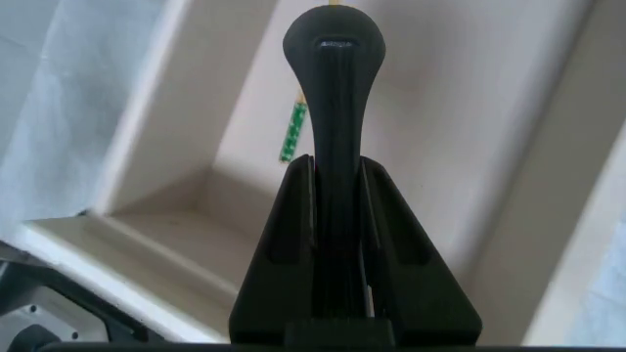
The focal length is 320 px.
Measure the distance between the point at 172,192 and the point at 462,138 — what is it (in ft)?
1.06

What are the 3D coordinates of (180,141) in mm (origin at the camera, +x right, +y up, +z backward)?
(-135, 35, -330)

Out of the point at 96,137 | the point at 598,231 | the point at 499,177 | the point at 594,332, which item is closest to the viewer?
the point at 598,231

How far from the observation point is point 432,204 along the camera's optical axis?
1.150 feet

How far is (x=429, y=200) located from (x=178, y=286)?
26.2cm

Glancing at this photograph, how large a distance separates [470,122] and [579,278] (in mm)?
191

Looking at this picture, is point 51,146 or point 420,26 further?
point 51,146

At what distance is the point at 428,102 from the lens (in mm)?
356

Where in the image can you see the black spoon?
[335, 60]

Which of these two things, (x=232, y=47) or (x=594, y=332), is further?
(x=594, y=332)

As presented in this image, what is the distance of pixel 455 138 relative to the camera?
1.144ft

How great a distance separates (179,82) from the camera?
29.4 cm

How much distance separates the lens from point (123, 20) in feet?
2.84

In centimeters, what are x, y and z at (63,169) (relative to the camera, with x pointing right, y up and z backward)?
(-71.3, 1.6, -91.4)

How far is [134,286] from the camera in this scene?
0.741 feet

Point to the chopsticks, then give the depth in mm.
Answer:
(293, 122), 378 mm

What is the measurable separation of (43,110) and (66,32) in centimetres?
23.5

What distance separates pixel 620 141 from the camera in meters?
0.19

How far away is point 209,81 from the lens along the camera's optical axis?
333 millimetres
